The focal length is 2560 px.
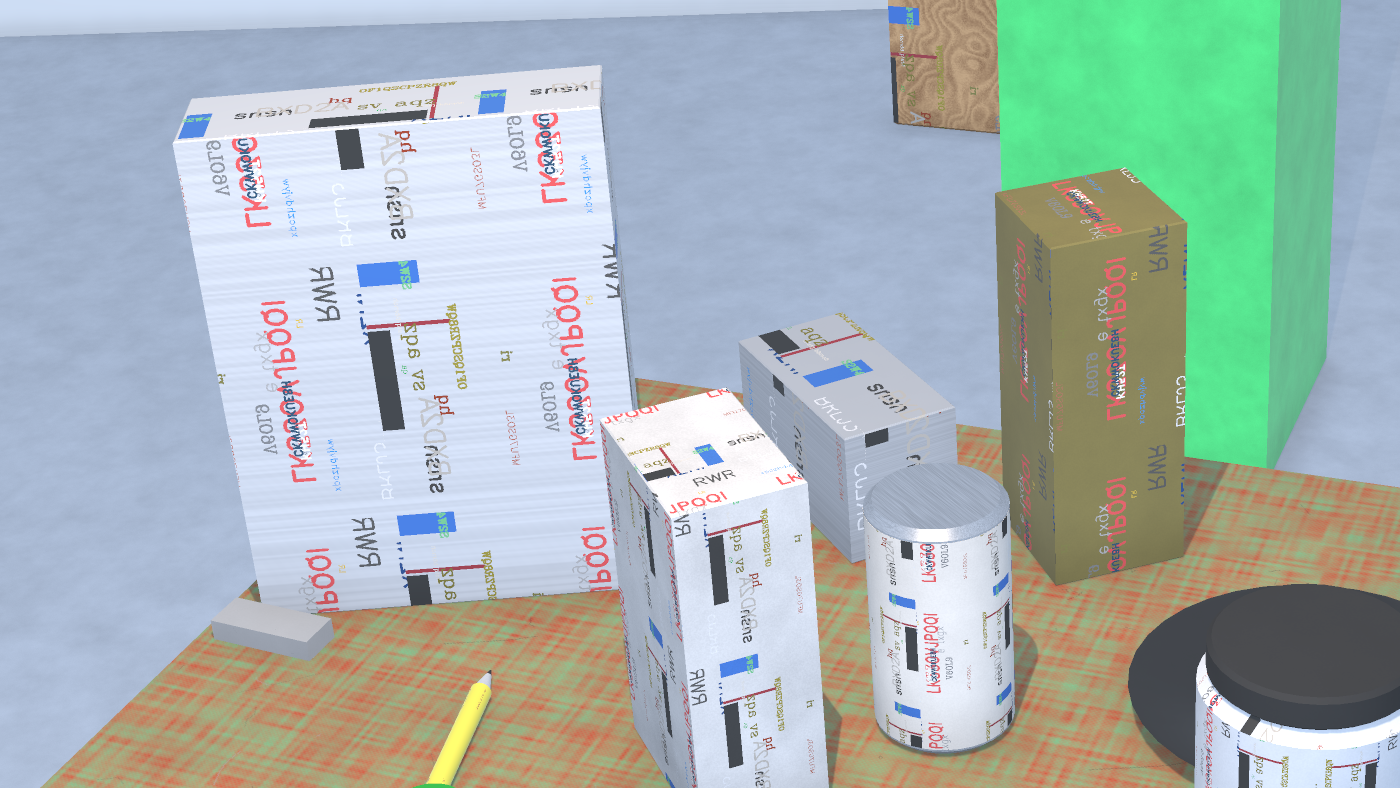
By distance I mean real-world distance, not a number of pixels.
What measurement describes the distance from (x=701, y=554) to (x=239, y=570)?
1.678m

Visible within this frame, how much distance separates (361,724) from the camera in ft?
4.071

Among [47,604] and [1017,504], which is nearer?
[1017,504]

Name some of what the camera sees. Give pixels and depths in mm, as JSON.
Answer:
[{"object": "box", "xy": [415, 332], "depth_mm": 1254}]

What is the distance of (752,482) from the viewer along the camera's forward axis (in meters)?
1.079

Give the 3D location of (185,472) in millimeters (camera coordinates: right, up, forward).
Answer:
(-578, -88, 2870)

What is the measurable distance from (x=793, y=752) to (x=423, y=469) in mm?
267

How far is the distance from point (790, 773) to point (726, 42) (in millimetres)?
2862

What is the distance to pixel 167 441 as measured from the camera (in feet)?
9.636

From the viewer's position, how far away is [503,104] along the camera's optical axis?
121.1 cm

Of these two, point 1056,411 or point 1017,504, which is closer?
point 1056,411

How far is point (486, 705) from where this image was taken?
1.240 meters

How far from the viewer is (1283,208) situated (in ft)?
8.349

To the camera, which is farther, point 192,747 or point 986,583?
point 192,747

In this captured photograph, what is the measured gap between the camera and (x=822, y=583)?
131.8 centimetres

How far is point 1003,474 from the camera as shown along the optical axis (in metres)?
1.344

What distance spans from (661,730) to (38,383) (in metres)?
2.084

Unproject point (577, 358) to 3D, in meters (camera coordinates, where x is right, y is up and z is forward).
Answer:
(-0.060, 0.018, 1.262)
